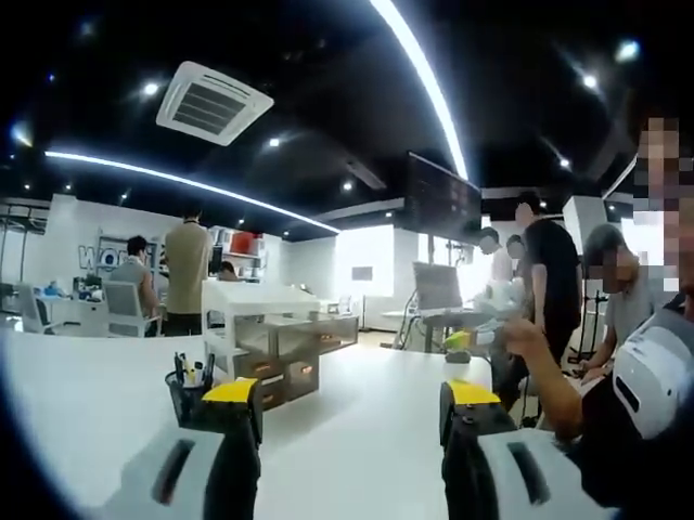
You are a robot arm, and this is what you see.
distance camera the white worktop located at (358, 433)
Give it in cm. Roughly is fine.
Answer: 32 cm
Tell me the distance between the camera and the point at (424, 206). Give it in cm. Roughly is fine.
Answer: 91 cm
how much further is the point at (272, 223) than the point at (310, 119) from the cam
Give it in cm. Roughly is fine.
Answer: 322 cm
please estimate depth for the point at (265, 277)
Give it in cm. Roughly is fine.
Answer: 548 cm
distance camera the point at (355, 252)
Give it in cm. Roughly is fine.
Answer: 551 cm
